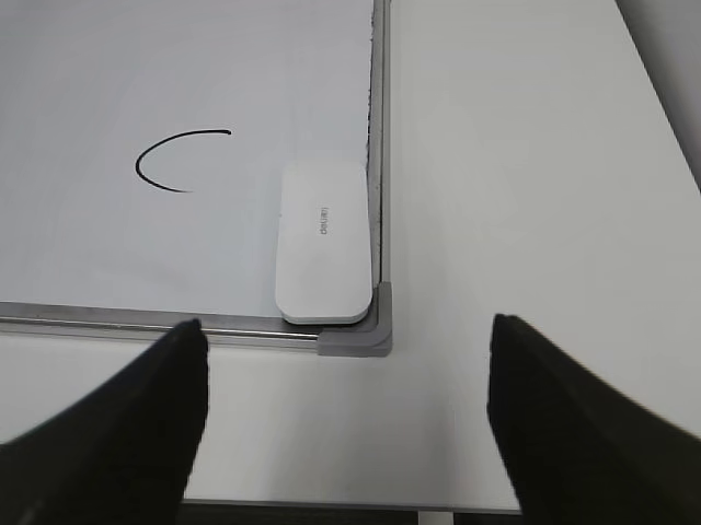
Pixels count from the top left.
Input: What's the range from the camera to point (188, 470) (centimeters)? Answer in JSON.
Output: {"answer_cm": 10.8}
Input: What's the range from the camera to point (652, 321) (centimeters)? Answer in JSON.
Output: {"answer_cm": 35.9}
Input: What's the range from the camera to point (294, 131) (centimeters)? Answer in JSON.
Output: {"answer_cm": 44.4}
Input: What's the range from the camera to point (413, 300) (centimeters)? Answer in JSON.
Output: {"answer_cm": 36.3}
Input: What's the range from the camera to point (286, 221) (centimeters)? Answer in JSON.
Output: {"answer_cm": 37.8}
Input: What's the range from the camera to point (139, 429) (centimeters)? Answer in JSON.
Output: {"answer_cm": 8.4}
